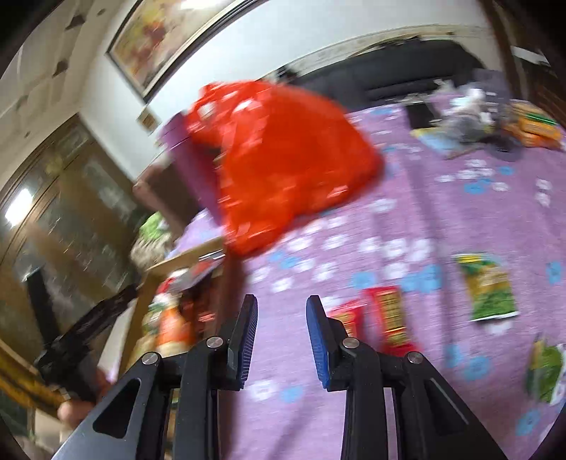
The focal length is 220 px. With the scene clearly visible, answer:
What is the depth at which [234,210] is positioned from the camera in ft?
0.911

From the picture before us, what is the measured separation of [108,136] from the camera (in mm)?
2115

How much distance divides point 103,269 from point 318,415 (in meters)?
3.238

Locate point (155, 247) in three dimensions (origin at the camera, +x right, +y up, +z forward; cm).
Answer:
(-112.5, -3.3, 173.7)

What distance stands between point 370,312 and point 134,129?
2.993 metres

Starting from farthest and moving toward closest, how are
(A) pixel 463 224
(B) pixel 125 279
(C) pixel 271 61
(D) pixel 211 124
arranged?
(B) pixel 125 279 > (C) pixel 271 61 > (D) pixel 211 124 > (A) pixel 463 224

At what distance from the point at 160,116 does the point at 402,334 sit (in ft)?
8.400

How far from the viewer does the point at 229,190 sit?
26.5 cm

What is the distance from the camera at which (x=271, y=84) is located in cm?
22.2

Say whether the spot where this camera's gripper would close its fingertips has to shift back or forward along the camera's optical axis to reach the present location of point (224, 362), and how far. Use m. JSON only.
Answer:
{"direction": "back", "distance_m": 0.058}

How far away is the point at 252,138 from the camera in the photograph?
0.229 metres

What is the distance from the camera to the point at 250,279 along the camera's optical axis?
0.909 feet

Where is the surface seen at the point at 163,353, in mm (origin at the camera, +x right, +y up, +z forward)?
(-148, -139, 223)

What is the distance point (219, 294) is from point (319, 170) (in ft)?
0.624

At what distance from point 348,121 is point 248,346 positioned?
279mm

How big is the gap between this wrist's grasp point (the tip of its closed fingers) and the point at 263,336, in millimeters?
102

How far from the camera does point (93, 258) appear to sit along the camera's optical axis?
2.127 meters

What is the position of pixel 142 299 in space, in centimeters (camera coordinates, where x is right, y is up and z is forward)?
(-25.3, -10.2, 33.4)

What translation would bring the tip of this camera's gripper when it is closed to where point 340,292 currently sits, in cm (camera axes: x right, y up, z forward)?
(5.7, -0.9, 7.0)

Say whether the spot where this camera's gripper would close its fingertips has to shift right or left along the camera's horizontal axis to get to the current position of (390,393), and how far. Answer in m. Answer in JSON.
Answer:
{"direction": "right", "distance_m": 0.073}

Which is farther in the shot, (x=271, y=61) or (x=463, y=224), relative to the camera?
(x=271, y=61)

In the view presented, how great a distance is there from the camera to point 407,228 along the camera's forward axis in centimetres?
19.6

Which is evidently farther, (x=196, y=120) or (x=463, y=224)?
(x=196, y=120)

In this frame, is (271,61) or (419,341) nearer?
(419,341)

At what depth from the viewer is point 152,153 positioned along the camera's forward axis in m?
2.248

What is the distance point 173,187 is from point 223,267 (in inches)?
47.93

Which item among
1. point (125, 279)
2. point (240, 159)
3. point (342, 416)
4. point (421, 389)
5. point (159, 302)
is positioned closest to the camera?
point (421, 389)
